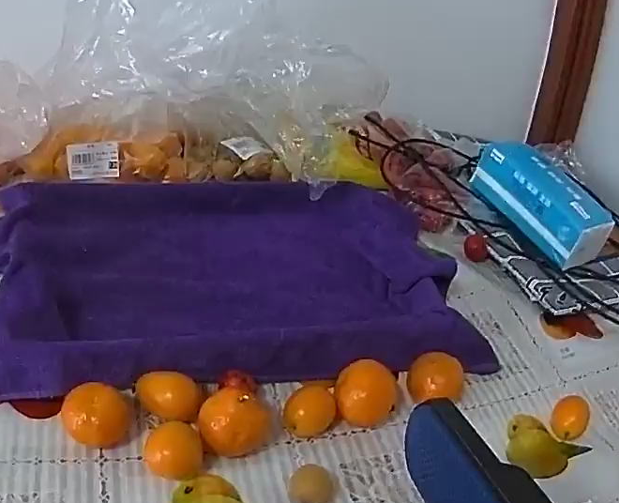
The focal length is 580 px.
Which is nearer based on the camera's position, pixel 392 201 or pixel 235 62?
pixel 235 62

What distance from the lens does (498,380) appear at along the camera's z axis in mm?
444

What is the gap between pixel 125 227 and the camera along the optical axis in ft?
1.634

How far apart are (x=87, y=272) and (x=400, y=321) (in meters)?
0.249

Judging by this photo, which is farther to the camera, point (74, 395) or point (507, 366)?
point (507, 366)

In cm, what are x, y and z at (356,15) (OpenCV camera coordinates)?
(6.9, -28.8, 67.5)

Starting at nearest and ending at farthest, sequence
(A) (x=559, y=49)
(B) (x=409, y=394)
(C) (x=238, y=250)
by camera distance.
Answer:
(B) (x=409, y=394) < (C) (x=238, y=250) < (A) (x=559, y=49)

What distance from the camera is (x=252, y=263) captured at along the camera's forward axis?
502 millimetres

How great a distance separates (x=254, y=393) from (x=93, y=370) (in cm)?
10.7

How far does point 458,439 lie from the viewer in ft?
0.325

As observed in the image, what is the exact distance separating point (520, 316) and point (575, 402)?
0.122m

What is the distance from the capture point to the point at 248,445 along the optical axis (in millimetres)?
330

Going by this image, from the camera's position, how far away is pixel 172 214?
526mm

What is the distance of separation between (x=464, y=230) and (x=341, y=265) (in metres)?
0.176

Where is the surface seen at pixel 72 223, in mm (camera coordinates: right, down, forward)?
(-205, -24, 472)

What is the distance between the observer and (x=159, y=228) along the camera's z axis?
51.5cm

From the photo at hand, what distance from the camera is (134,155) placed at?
0.556m

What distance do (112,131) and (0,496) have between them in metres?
0.375

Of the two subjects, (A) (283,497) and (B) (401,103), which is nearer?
(A) (283,497)

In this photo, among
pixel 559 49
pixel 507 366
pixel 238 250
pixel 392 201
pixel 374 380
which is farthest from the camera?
pixel 559 49

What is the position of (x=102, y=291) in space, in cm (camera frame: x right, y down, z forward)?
(-16.0, 3.2, 42.8)

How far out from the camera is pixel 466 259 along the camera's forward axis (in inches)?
22.72
